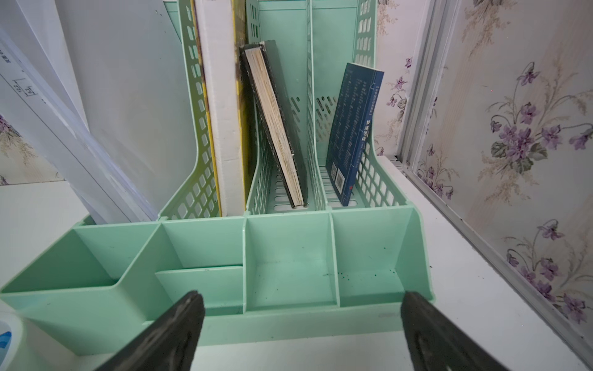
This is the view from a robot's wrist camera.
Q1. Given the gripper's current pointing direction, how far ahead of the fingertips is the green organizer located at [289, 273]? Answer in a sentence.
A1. Looking down the gripper's axis, the fingertips are behind the green organizer located at [289, 273] by 92mm.

